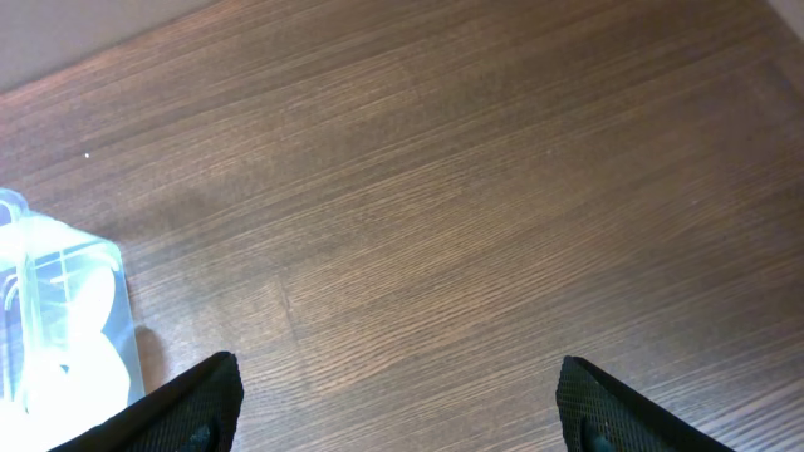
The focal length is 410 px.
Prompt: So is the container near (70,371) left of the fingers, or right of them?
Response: Left.

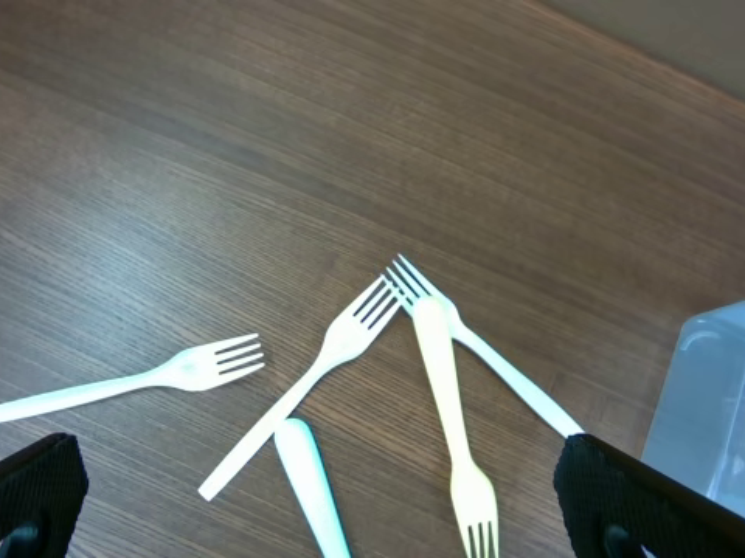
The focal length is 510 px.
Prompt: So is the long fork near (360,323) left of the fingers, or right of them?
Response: Right.

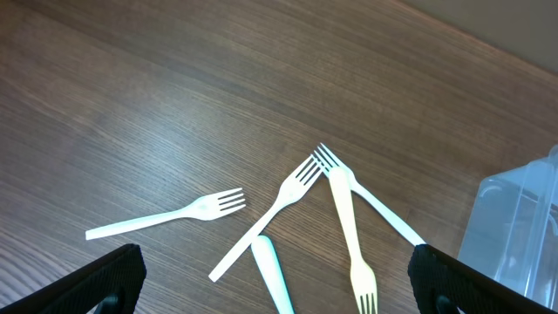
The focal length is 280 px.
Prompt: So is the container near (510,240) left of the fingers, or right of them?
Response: Right.

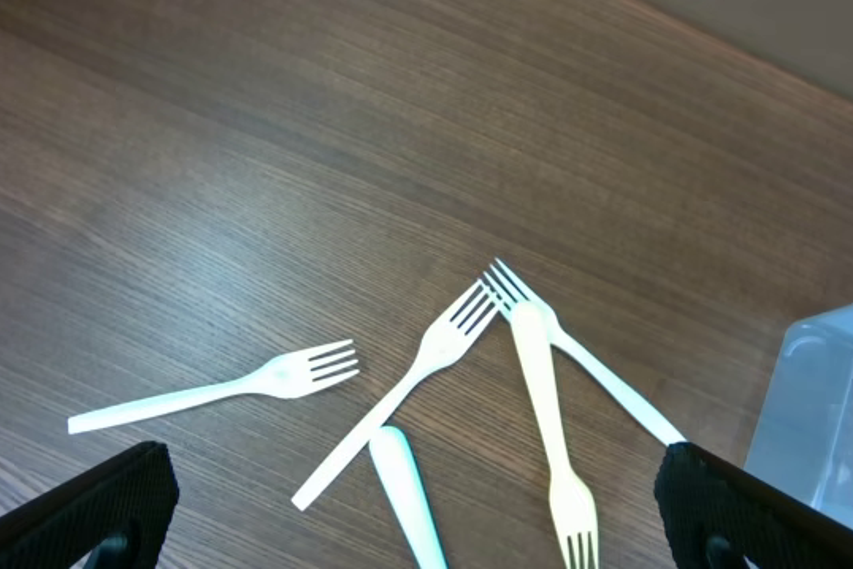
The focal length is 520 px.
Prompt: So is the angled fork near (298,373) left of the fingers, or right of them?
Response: Left.

